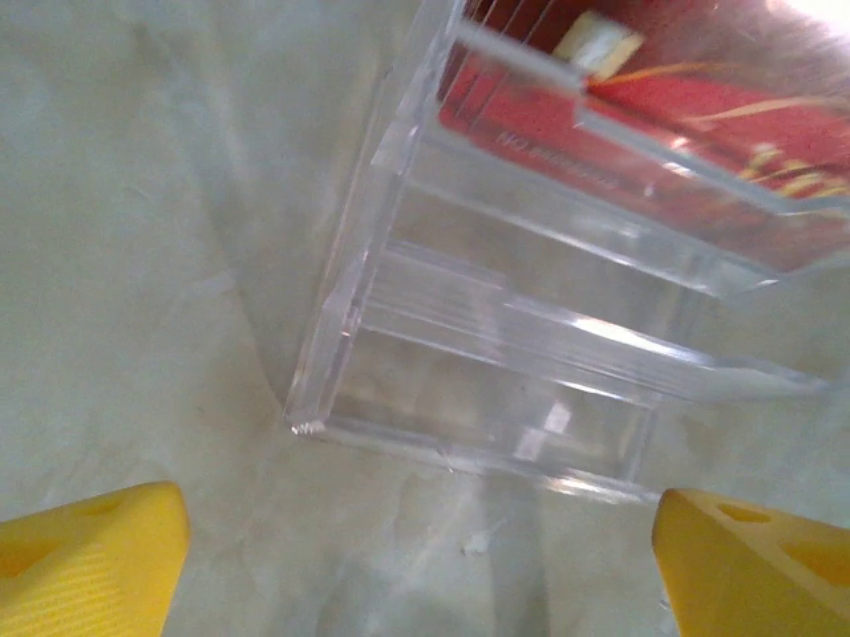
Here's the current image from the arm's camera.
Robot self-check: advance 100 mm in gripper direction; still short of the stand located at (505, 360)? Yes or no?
No
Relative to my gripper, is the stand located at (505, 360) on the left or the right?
With the gripper as reference, the stand located at (505, 360) sits to the right.
